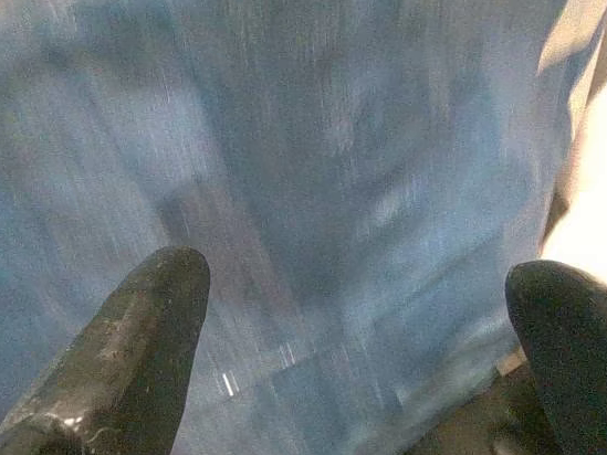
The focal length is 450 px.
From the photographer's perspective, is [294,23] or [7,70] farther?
[294,23]

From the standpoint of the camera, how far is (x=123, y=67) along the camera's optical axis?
113mm

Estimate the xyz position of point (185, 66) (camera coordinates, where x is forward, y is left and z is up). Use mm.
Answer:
(121, 31, 43)

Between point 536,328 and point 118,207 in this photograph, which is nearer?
point 536,328

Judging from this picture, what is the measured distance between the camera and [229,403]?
0.233 m

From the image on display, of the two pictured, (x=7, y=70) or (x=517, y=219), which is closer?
(x=7, y=70)

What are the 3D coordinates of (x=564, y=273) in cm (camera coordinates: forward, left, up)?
(8.4, -5.0, -0.9)

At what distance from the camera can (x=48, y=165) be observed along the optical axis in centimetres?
12.2

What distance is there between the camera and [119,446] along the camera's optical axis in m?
0.058

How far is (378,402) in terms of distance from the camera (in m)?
0.295

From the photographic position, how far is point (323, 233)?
192 millimetres

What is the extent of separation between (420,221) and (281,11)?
0.127 metres

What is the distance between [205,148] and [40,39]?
0.174 ft

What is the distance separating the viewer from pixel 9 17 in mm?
93

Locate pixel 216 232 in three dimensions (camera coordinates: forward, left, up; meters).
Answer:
(0.165, 0.031, -0.002)

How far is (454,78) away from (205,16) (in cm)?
11.2

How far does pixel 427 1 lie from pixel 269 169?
0.079 m

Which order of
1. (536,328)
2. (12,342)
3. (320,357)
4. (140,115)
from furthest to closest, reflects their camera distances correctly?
(320,357) > (12,342) > (140,115) > (536,328)

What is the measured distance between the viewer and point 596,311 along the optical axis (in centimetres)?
7.2

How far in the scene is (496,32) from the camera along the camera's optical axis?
7.13 inches

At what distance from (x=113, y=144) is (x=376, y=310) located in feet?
0.527

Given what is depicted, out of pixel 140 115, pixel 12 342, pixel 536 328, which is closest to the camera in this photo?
pixel 536 328

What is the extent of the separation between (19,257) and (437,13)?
0.521 feet
